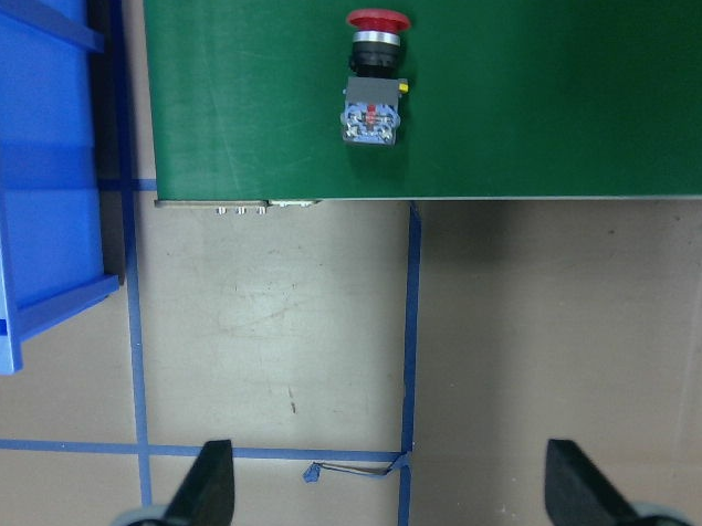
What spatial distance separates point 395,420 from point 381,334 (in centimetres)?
8.1

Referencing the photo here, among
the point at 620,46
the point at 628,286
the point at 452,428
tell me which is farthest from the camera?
the point at 452,428

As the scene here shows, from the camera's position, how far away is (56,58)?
0.358 m

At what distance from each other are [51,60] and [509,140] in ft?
1.041

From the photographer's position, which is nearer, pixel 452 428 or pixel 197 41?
pixel 197 41

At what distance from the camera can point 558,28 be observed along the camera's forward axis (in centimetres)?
33.3

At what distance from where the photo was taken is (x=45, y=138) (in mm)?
351

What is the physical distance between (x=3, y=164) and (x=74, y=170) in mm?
80

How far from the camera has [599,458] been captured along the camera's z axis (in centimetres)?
45.5

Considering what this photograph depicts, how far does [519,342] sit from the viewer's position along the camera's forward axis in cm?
43.9

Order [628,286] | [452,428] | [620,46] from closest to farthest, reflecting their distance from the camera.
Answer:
[620,46] < [628,286] < [452,428]

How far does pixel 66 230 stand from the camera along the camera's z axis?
0.379 metres

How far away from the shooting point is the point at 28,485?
0.482 m

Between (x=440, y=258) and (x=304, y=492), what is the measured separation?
0.250 m

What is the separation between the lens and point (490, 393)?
1.471 ft

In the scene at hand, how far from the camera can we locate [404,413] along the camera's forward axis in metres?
0.455

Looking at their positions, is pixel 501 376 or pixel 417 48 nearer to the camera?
pixel 417 48

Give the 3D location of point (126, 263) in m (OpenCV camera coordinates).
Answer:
(-0.192, 0.001, 0.439)

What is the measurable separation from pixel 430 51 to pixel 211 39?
14.5cm

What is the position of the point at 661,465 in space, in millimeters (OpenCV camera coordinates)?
(278, 182, 454)

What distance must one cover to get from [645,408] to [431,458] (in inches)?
7.54

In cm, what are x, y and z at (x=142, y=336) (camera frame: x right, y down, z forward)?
(-18.4, 6.5, 45.2)

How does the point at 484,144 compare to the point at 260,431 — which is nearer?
the point at 484,144
